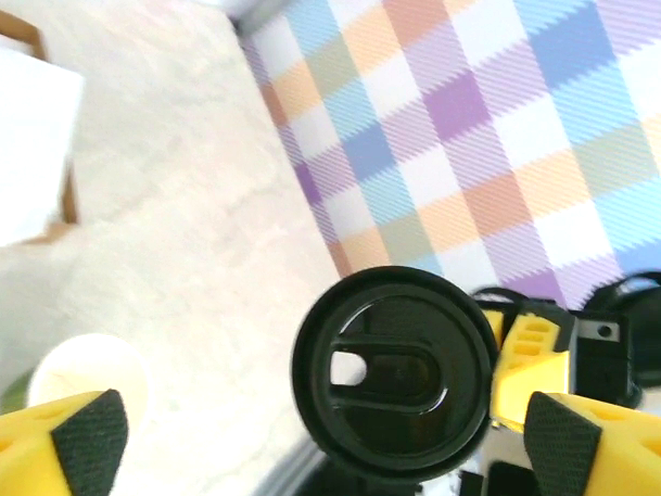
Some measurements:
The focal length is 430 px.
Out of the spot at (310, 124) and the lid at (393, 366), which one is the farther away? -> the spot at (310, 124)
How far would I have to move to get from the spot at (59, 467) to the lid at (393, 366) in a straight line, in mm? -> around 127 mm
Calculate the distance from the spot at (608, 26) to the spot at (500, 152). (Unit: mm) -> around 213 mm
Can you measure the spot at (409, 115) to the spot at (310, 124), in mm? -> around 202 mm
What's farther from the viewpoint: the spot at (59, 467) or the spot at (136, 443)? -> the spot at (136, 443)
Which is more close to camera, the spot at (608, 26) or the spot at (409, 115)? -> the spot at (608, 26)
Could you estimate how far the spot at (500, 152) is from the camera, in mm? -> around 702 mm
